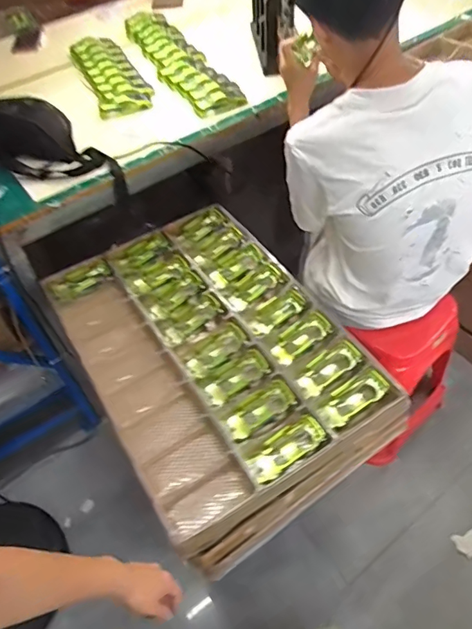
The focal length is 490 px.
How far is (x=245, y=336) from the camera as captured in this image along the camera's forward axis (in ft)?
3.104

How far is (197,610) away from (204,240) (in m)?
0.911

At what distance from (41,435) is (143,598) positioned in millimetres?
1005

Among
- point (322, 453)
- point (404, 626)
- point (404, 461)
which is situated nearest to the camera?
point (322, 453)

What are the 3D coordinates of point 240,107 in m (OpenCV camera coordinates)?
(0.010, -0.506, 1.185)

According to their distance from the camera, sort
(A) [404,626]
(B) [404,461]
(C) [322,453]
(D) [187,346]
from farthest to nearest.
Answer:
(B) [404,461] → (A) [404,626] → (D) [187,346] → (C) [322,453]

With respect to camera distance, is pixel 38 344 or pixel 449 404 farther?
pixel 449 404

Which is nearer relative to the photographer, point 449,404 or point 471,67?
point 471,67

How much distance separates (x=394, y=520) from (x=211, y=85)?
1226 mm

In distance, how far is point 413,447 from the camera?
1.439m

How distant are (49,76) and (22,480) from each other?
118.5cm

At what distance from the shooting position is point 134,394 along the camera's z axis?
93.9 centimetres

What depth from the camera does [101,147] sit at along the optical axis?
1.212m

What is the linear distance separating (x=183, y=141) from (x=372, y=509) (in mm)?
1077

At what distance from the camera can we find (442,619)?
3.960ft

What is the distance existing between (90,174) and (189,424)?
583 mm

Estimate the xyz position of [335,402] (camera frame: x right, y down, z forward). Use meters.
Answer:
(0.178, 0.156, 0.865)

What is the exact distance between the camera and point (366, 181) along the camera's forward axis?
836mm

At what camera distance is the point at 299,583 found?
49.08 inches

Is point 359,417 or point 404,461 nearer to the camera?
point 359,417

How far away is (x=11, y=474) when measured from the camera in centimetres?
146.0

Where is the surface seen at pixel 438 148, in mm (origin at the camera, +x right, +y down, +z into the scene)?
(342, -280, 821)

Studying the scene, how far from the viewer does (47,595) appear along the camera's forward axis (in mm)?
487
